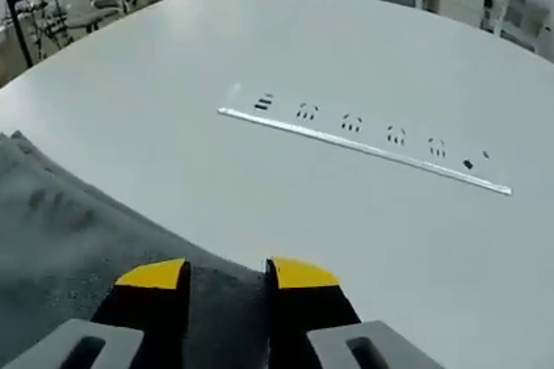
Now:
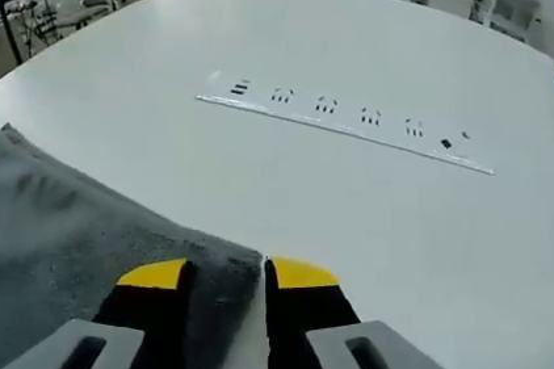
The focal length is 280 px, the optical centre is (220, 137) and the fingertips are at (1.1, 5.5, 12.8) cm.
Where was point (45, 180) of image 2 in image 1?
[60, 197]
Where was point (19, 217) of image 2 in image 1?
[32, 235]
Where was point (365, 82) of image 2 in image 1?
[379, 94]
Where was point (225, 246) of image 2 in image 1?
[237, 269]
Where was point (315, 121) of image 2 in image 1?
[333, 138]
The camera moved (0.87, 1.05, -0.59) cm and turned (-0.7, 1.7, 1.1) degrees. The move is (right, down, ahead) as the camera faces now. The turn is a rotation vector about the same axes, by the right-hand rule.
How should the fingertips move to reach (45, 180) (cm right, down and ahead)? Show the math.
Match in image 1: (60, 197)
Lens distortion: too large to triangulate
Estimated depth ≈ 20.1 cm
Right of the camera ≈ -14.8 cm
Down from the camera ≈ 3.6 cm
From the fingertips = (right, down, depth) - fingertips = (-14.8, 3.6, 20.1) - (1.1, 5.5, 12.8) = (-15.9, -1.9, 7.3) cm
Would closing now pinch that exact spot? no
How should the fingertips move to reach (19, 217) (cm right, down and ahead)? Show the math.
Match in image 1: (32, 235)
Lens distortion: too large to triangulate
Estimated depth ≈ 17.1 cm
Right of the camera ≈ -15.9 cm
Down from the camera ≈ 6.3 cm
From the fingertips = (right, down, depth) - fingertips = (-15.9, 6.3, 17.1) - (1.1, 5.5, 12.8) = (-17.0, 0.8, 4.3) cm
Would closing now pinch that exact spot? no
